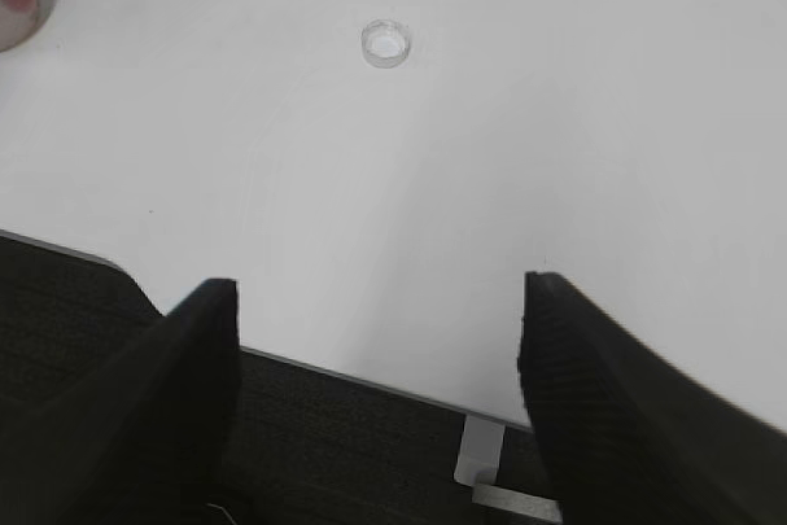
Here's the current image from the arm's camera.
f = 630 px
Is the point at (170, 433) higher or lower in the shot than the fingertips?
lower

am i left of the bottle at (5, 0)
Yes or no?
no

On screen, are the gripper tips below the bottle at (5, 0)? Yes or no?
yes

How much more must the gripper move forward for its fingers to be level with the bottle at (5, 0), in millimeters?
295 mm

